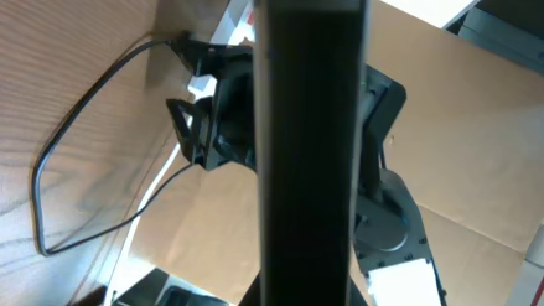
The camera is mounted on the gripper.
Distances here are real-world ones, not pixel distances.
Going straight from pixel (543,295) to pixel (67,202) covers 3146 millimeters.
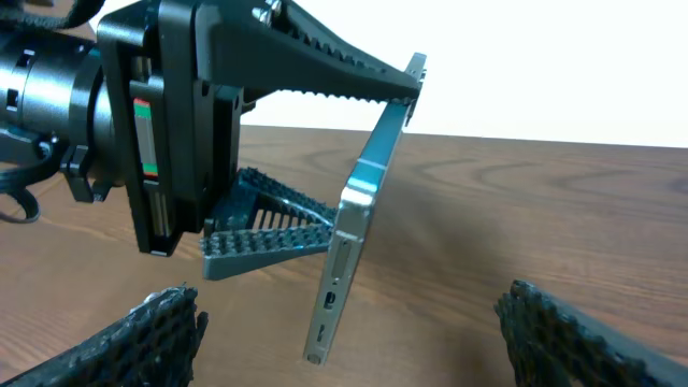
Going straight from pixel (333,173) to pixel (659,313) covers 439 millimeters.
